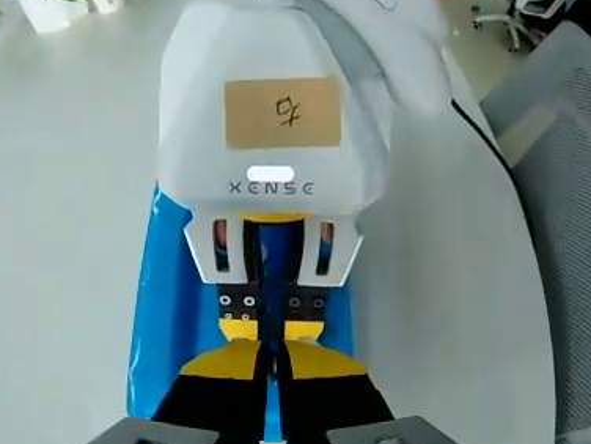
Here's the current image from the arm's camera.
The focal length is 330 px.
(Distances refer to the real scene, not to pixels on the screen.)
Distance (the spot at (335, 274), the spot at (222, 70)): 4.6 inches
the spot at (345, 260) z distance from camera: 6.3 inches
estimated depth of the spot at (222, 70): 2.6 inches
Distance (the spot at (242, 18), the spot at (376, 142)): 1.7 inches
relative depth the spot at (472, 370) wrt the spot at (376, 142): 5.2 inches
the spot at (242, 18) vs the spot at (335, 274) closest: the spot at (242, 18)
range to the spot at (65, 224): 9.5 inches
